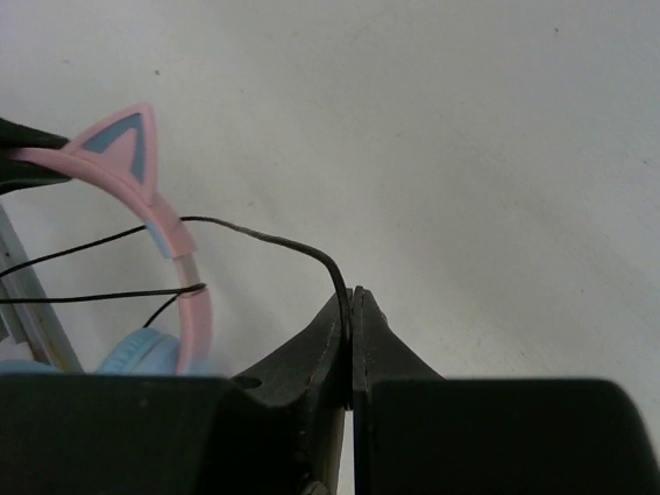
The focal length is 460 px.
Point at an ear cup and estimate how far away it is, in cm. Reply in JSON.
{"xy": [148, 352], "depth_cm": 25.1}
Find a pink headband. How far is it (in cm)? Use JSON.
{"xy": [112, 156], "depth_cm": 23.5}
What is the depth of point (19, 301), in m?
0.43
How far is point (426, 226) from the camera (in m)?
0.39
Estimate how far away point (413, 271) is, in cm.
37.9
